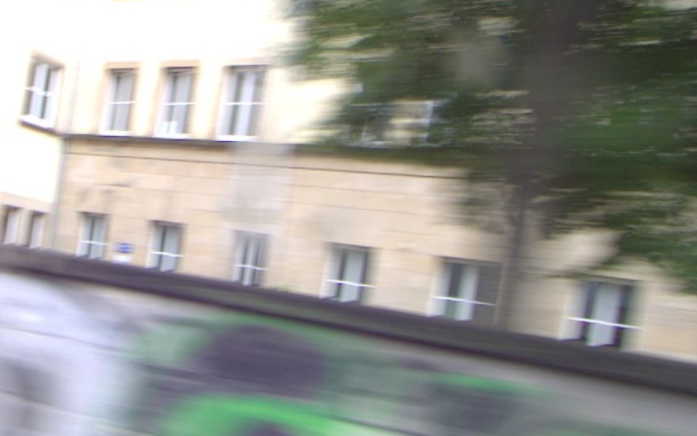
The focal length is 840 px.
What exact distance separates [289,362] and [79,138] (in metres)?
21.1

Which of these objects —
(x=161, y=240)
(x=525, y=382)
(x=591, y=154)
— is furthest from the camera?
(x=161, y=240)

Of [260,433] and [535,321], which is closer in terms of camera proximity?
[260,433]

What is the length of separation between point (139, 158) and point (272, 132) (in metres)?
18.6

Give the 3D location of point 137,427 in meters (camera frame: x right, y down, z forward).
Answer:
(-0.91, 0.88, 3.52)

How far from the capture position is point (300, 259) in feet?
64.0

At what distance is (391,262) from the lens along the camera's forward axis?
60.6 ft

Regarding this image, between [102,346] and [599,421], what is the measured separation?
6.71ft

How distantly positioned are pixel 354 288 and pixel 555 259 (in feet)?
47.4

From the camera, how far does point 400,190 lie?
18.7 meters

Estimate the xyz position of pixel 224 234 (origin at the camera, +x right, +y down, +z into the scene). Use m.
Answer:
(-3.04, 0.37, 20.55)

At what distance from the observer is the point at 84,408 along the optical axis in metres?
3.66

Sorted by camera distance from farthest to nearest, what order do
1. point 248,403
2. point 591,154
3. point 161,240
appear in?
point 161,240, point 591,154, point 248,403

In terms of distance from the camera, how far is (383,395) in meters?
3.31

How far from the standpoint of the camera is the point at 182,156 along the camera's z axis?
21.5m

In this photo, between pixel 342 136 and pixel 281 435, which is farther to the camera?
pixel 342 136

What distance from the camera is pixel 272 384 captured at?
3.43 metres

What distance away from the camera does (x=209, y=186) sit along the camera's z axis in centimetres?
2094

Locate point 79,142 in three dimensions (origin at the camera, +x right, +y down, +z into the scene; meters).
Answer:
(-7.47, -2.10, 22.99)

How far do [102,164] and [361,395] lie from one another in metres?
20.7

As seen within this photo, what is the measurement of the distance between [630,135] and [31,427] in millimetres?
2983

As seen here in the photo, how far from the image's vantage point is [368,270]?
1909 centimetres

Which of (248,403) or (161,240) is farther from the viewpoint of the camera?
(161,240)
